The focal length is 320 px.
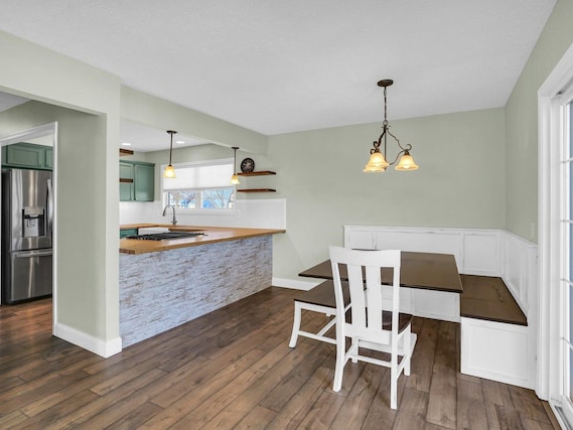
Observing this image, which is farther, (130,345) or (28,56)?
(130,345)

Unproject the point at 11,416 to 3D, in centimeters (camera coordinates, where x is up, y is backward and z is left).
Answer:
(-119, -187, 163)

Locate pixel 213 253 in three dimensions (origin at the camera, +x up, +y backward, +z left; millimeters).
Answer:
(-454, -3827, 863)

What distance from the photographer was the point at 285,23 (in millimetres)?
1978

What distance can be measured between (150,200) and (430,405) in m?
5.83

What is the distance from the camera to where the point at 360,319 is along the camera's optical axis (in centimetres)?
221

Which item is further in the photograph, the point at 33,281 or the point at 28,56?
the point at 33,281

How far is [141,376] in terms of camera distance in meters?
2.36

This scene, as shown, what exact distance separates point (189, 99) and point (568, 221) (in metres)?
3.19

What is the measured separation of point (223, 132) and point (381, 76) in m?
2.10

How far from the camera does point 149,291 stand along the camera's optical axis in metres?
3.04

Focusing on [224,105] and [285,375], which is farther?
[224,105]

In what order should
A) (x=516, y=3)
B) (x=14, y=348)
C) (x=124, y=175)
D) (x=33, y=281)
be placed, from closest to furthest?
1. (x=516, y=3)
2. (x=14, y=348)
3. (x=33, y=281)
4. (x=124, y=175)

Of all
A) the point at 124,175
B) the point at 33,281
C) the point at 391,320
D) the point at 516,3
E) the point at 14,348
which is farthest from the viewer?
the point at 124,175

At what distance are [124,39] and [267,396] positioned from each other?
2.55m

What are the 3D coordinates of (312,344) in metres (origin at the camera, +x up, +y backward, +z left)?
(-1.19, -2.97, -0.24)

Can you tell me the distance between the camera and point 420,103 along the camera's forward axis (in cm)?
349

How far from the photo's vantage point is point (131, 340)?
2894 millimetres

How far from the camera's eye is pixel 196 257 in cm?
357

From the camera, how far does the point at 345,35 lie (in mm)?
2125

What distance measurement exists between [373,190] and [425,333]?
182 centimetres

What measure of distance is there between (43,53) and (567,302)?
3.70 m

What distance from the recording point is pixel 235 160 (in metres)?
5.08
